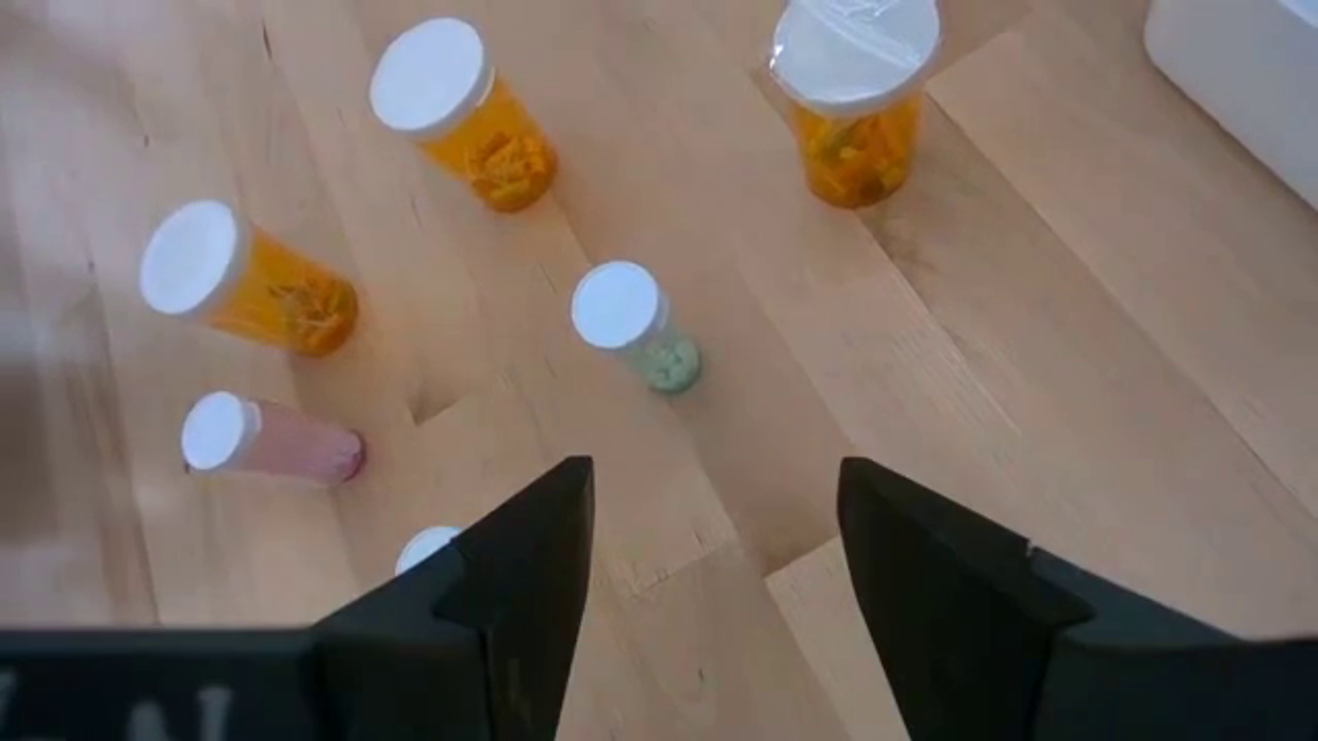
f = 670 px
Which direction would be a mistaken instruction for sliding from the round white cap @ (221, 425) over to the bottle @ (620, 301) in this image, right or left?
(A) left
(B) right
A
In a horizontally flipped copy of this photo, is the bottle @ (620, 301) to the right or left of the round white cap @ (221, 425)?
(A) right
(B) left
B
